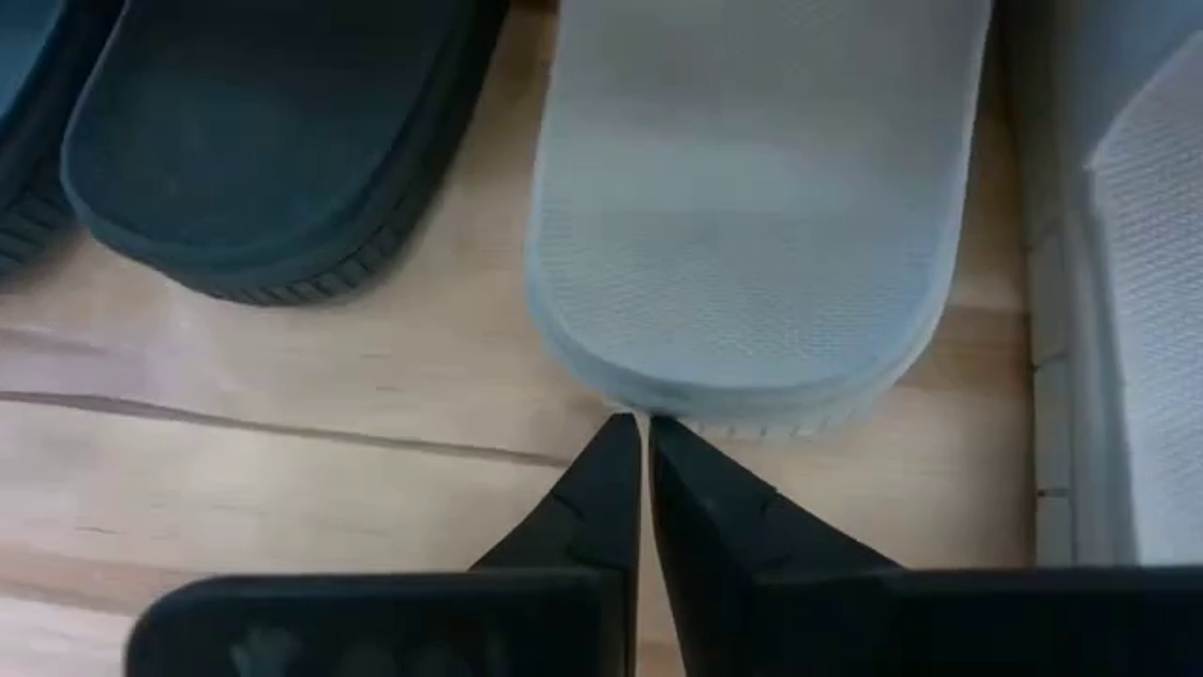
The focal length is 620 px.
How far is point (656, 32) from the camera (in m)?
0.132
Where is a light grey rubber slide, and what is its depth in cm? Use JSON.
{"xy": [758, 121], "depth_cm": 12.6}
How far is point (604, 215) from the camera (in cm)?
12.5
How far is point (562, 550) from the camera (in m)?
0.062
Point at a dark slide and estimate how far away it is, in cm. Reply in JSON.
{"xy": [273, 113], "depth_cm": 13.1}
